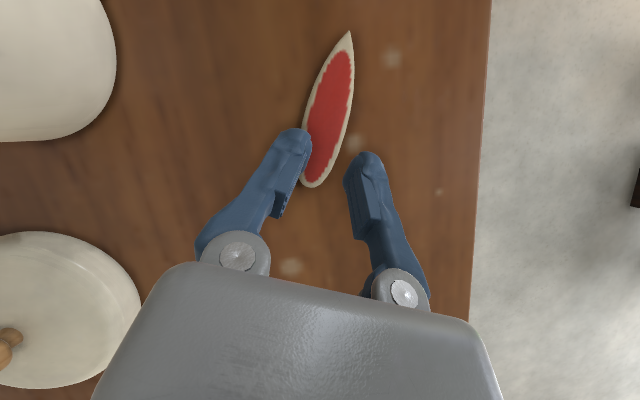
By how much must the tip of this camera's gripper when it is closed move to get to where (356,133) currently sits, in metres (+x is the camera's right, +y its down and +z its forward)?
(0.017, -0.019, 0.022)

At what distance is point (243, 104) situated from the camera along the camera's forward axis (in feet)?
0.436

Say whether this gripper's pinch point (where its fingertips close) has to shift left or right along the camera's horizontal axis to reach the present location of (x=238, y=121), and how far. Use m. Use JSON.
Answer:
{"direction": "left", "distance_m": 0.050}

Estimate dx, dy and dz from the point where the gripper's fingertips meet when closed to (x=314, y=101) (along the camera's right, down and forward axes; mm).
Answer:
(-7, -34, 11)

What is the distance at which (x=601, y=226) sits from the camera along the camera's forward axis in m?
1.161

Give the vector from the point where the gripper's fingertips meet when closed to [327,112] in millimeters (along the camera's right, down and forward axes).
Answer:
(0, -28, 13)

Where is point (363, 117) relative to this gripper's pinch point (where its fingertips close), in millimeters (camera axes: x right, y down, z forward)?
(21, -28, 20)

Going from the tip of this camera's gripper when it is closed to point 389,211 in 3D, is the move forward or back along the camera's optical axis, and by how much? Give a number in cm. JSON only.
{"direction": "back", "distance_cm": 2.2}

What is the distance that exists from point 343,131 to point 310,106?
0.076ft

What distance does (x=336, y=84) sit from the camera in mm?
131

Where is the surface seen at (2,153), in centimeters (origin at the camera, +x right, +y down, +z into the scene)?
(-17.0, -2.5, 12.8)

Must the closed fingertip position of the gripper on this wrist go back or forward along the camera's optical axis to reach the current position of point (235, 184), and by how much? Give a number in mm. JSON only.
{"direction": "forward", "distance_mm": 23}

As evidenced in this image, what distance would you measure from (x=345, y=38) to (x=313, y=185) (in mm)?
80

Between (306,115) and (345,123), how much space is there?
0.89 inches

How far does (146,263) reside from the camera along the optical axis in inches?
6.03

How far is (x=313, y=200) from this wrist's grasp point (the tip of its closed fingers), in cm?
3.8

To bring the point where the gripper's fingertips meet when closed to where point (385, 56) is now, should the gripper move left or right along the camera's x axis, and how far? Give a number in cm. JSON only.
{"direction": "right", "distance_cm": 3.2}

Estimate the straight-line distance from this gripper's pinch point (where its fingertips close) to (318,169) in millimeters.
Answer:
22

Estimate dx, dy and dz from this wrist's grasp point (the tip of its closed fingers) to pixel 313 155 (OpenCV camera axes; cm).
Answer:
(-0.8, -0.6, 1.9)

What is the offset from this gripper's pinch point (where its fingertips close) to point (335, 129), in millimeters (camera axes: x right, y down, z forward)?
(5, -20, 16)
